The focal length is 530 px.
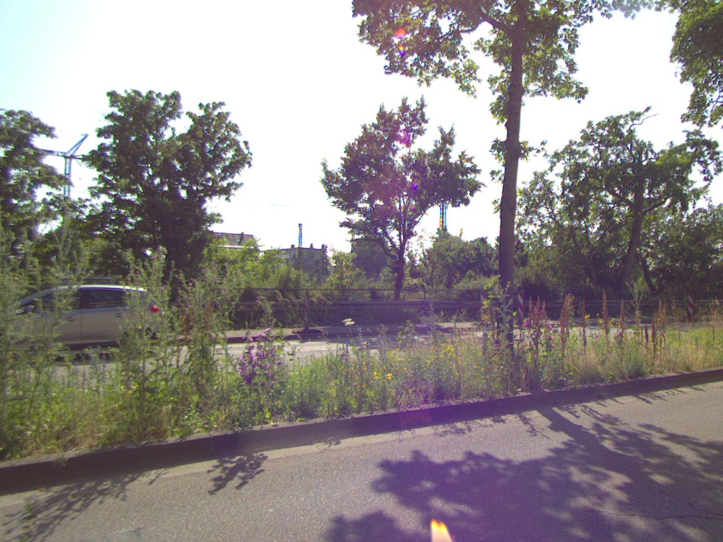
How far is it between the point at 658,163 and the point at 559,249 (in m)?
6.36

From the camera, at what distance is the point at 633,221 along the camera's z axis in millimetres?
28177

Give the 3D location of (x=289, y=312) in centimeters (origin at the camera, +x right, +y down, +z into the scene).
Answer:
(-235, 134, 1816)

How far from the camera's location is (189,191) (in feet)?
68.5

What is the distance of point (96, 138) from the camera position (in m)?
19.7

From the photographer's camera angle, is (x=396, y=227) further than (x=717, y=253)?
No

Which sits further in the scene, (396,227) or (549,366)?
(396,227)

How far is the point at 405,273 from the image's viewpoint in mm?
26767

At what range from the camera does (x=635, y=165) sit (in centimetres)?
2581

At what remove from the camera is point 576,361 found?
6869mm

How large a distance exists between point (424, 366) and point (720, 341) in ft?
20.7

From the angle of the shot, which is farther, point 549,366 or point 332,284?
point 332,284

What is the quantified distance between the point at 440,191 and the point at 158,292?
51.1ft

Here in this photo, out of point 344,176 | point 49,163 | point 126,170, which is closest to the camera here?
point 126,170

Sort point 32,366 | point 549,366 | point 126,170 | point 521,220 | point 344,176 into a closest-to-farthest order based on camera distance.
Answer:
point 32,366 < point 549,366 < point 126,170 < point 344,176 < point 521,220

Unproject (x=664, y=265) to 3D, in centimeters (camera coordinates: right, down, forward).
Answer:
(2125, -36, 3528)

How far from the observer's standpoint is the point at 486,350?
714 cm

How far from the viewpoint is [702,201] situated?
3435 centimetres

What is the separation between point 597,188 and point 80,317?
1162 inches

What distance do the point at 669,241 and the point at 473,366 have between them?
32869mm

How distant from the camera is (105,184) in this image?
2153 centimetres

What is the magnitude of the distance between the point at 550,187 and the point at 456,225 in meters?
5.39

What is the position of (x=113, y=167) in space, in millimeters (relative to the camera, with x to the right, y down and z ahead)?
(-7987, -3222, 18451)
